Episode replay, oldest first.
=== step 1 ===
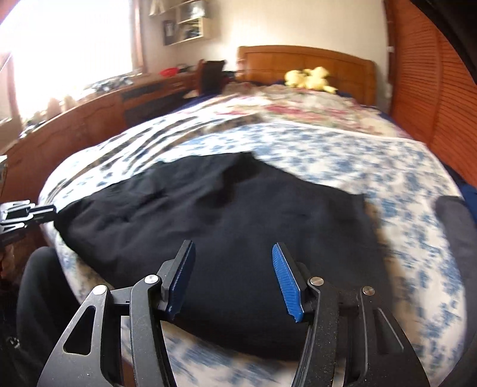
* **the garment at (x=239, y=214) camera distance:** 25.0 cm.
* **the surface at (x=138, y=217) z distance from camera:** 23.8 cm.
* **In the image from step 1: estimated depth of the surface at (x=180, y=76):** 156.3 cm.
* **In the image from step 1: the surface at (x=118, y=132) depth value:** 113.3 cm.
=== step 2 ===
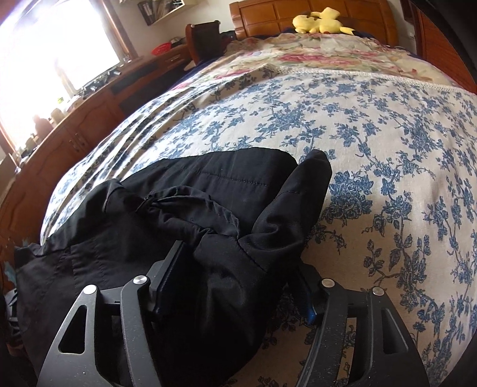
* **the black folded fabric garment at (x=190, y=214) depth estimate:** 15.0 cm.
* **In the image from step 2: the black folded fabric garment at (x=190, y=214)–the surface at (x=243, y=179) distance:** 5.3 cm.
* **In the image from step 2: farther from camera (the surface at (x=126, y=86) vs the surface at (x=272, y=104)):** The surface at (x=126, y=86).
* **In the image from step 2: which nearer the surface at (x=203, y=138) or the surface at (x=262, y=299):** The surface at (x=262, y=299).
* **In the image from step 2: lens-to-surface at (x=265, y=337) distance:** 9.9 cm.
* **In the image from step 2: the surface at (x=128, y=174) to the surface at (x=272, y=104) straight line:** 31.2 cm.
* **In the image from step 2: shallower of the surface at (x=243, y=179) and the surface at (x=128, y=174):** The surface at (x=243, y=179).
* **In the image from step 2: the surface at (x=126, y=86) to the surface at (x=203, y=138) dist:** 122.2 cm.
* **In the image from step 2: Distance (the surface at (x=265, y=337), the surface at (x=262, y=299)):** 5.3 cm.
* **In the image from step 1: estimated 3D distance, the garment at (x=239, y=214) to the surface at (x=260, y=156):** 25.1 cm.
